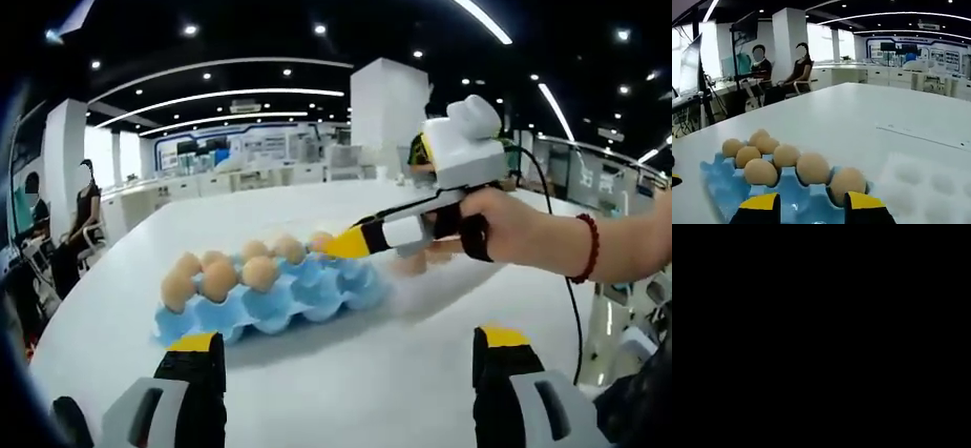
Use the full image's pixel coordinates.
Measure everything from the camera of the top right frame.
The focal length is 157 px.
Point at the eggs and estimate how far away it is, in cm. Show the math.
Pixel: (802, 168)
Endpoints: (796, 168), (830, 168)
Size in pixels = 830 − 796 = 34 px
True size ≈ 4.2 cm
Distance from the camera = focal length × true size ÷ size in pixels = 157 × 4.2 ÷ 34 = 19.4 cm
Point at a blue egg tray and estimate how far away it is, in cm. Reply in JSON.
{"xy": [731, 185], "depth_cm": 17.8}
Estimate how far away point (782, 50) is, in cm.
411.4
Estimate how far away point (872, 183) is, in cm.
16.4
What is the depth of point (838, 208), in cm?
14.6
